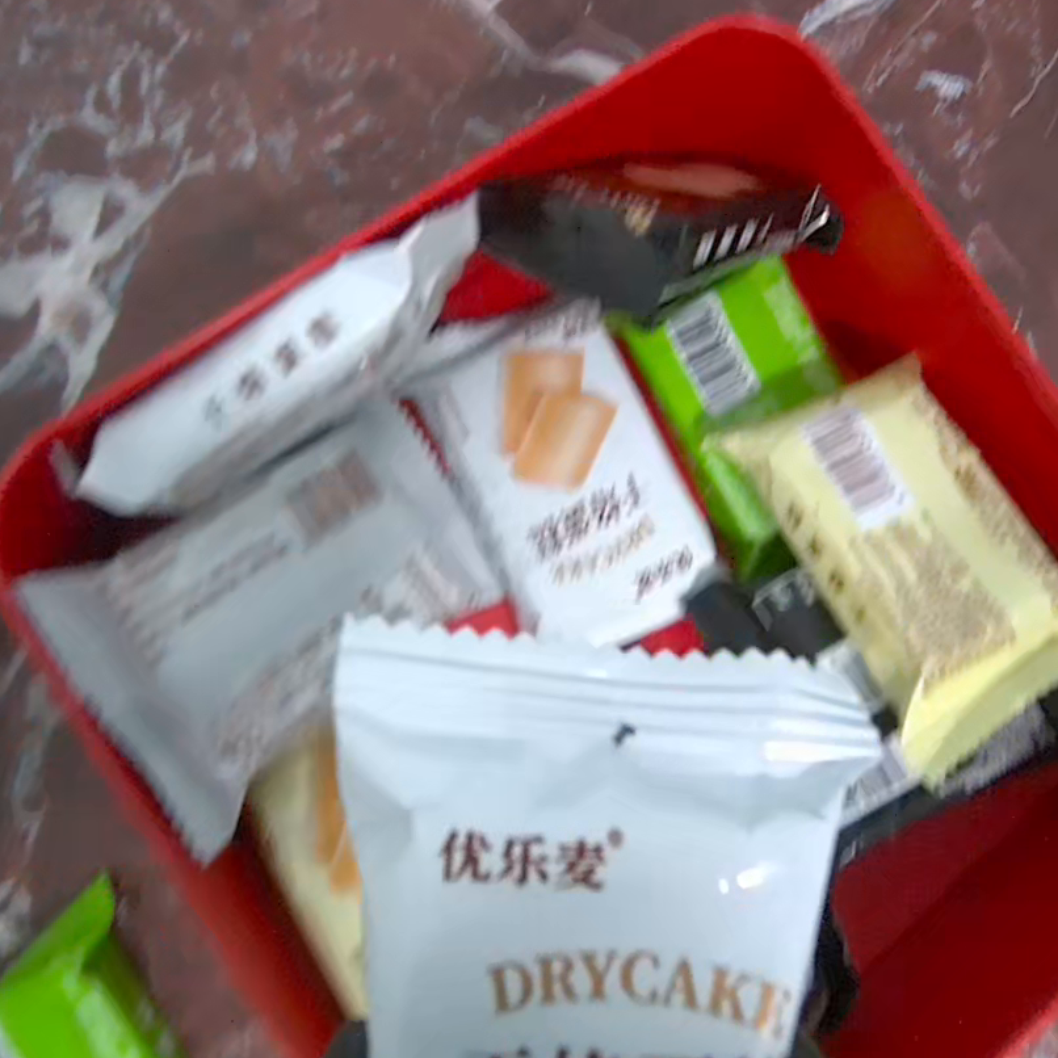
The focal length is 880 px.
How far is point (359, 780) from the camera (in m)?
0.084
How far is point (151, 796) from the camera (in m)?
0.151
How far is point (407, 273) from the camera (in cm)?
16.0
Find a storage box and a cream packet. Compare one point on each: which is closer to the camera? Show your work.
Storage box: pixel (991, 910), depth ≈ 20.0 cm
Cream packet: pixel (588, 801), depth ≈ 8.3 cm
Depths: 8.3 < 20.0
Closer to the camera: cream packet
